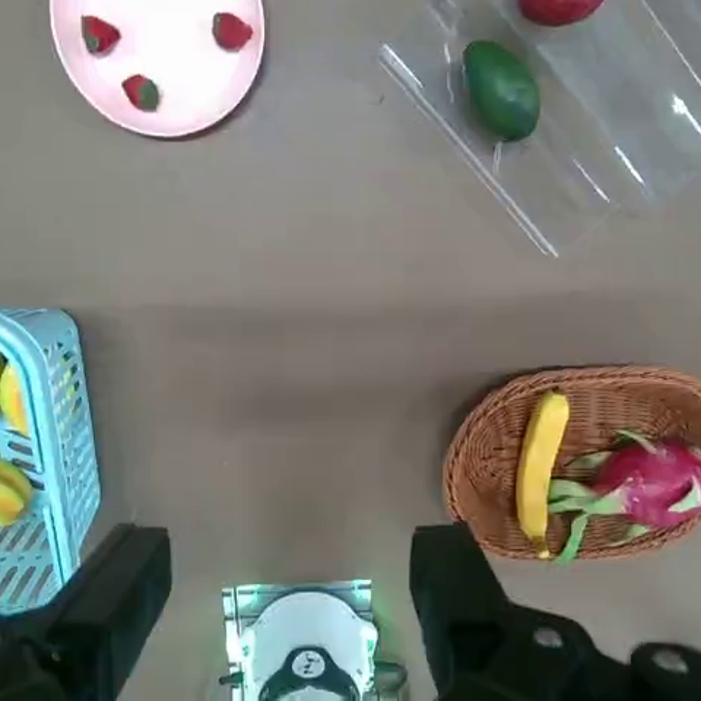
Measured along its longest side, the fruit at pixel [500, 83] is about 9.5 centimetres.
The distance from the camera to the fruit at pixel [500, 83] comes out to 50.1 centimetres.
